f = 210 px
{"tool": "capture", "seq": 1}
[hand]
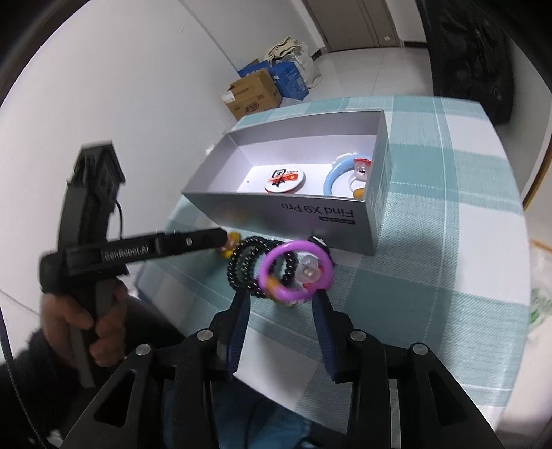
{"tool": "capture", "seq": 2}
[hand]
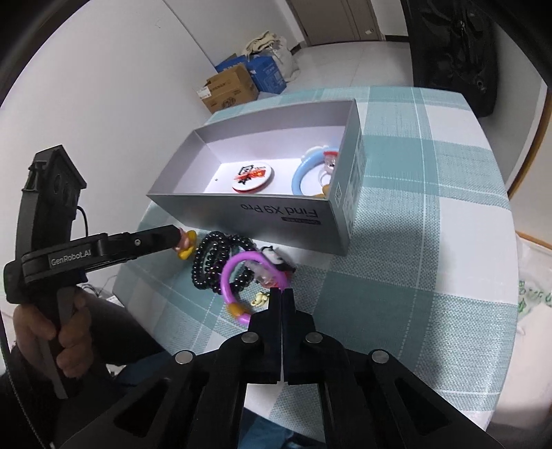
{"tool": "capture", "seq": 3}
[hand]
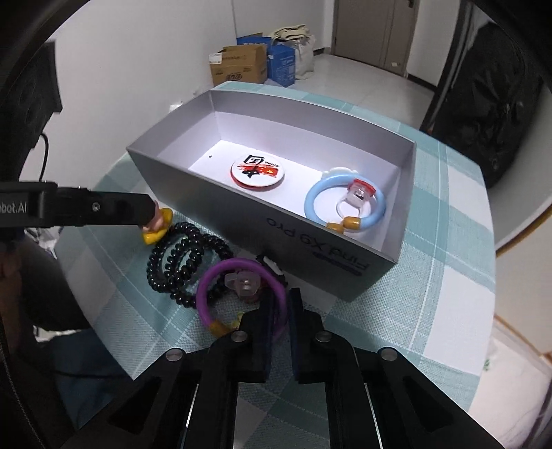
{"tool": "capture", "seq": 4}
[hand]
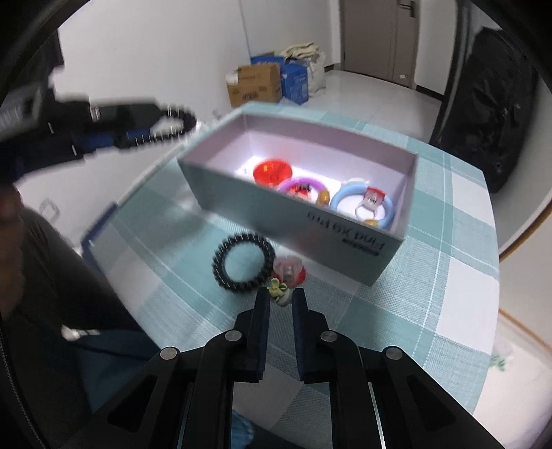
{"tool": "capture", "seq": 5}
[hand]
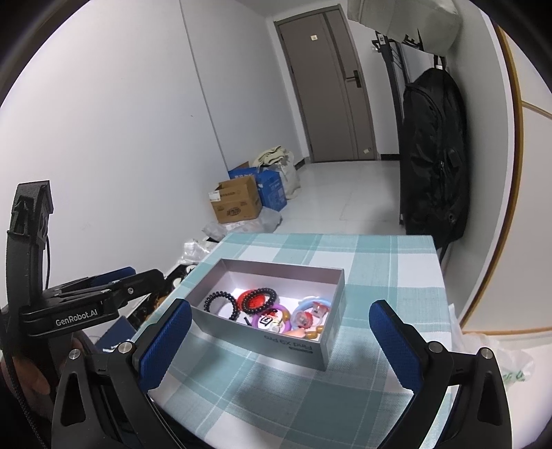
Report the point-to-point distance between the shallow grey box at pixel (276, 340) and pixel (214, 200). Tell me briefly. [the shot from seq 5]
Approximately 45.4 inches.
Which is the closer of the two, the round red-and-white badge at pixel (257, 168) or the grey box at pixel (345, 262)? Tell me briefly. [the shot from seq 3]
The grey box, by the look of it.
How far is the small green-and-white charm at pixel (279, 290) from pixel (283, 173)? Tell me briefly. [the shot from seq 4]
approx 5.3 inches
